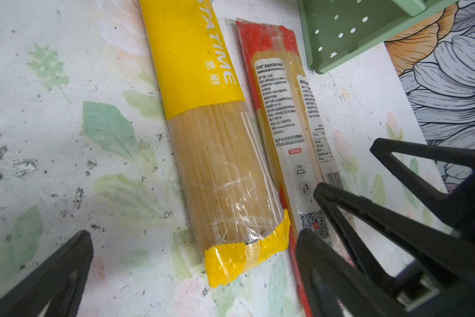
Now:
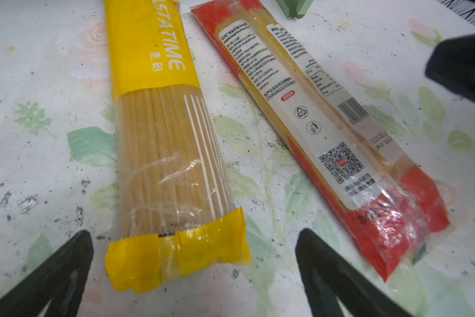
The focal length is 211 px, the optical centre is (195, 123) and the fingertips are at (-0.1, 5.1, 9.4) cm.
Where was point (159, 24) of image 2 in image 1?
[205, 23]
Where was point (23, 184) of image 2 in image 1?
[23, 143]
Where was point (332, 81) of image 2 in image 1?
[329, 151]
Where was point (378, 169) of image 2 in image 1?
[338, 241]
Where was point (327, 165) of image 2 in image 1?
[304, 224]
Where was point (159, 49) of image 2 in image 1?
[212, 57]
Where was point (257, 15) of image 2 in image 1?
[292, 60]
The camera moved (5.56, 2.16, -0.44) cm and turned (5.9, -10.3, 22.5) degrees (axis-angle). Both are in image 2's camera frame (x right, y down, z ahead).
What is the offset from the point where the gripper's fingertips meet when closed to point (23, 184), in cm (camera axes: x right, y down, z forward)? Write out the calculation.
Match in image 1: (23, 143)
Lens distortion: small
With the camera's turn undone = (23, 143) rotated by (-5.9, 10.3, -22.5) degrees = (96, 214)
Parallax in x = 96 - 23 = 73 px
Pixels from centre = 96 - 195 = -99 px
Depth = (focal length · move right - pixels from centre · move ahead) / parallax = (211 · 5.56 - (-99) · (-0.44)) / 73 = (1173.16 - 43.56) / 73 = 1129.6 / 73 = 15.5 cm
Right of the camera ≈ -12.7 cm
Down from the camera ≈ 4.2 cm
Offset = (right, down, depth) - fingertips = (-12.7, 4.2, 15.5) - (-0.1, 5.1, 9.4) = (-12.6, -0.9, 6.1) cm
Between the fingers? no
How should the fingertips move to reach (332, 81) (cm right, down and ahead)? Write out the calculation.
Match in image 1: (329, 151)
Lens distortion: small
With the camera's turn undone = (329, 151) rotated by (-5.9, 10.3, -22.5) degrees = (395, 108)
Parallax in x = 395 - 332 = 63 px
Pixels from centre = 395 - 195 = 200 px
Depth = (focal length · move right - pixels from centre · move ahead) / parallax = (211 · 5.56 - 200 · (-0.44)) / 63 = (1173.16 - (-88)) / 63 = 1261.16 / 63 = 20.0 cm
Right of the camera ≈ 13.0 cm
Down from the camera ≈ -3.7 cm
Offset = (right, down, depth) - fingertips = (13.0, -3.7, 20.0) - (-0.1, 5.1, 9.4) = (13.1, -8.8, 10.6) cm
Between the fingers? no
